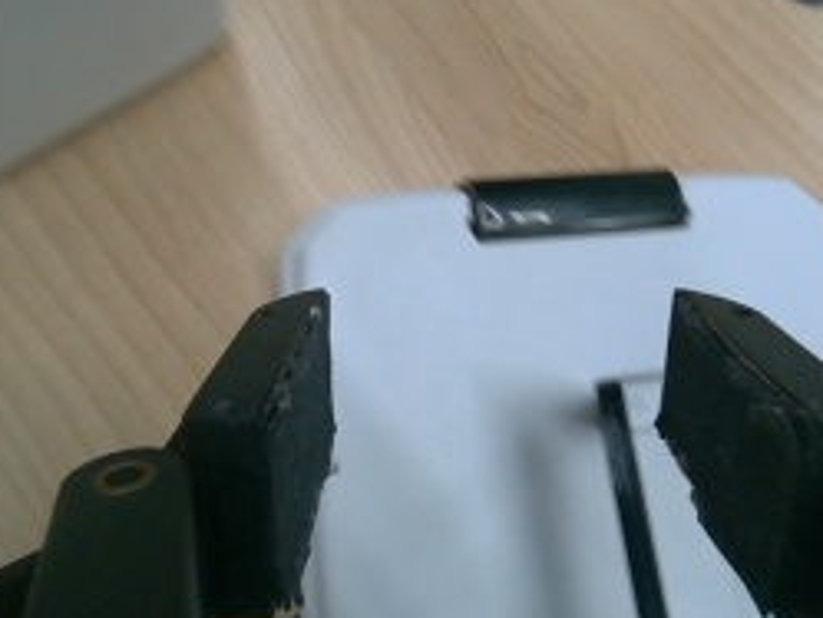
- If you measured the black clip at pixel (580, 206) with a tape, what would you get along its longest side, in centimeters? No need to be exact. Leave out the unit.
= 7
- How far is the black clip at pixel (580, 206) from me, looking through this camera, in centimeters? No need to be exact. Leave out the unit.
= 22
